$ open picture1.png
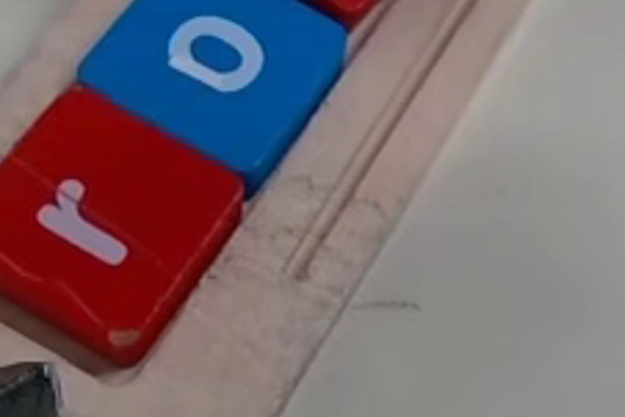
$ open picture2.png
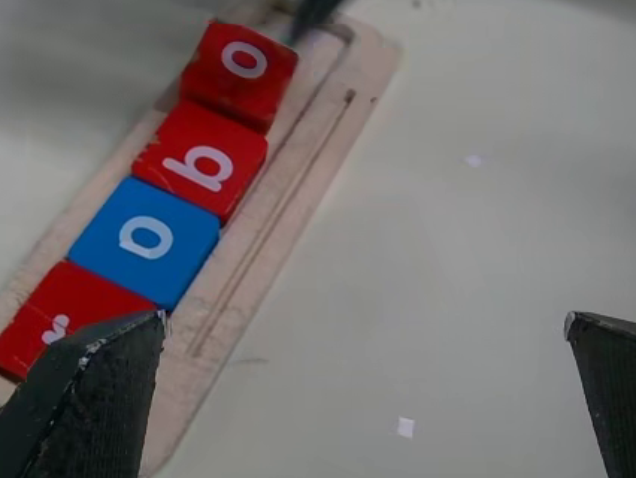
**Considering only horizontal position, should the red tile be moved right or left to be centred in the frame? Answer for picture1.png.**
right

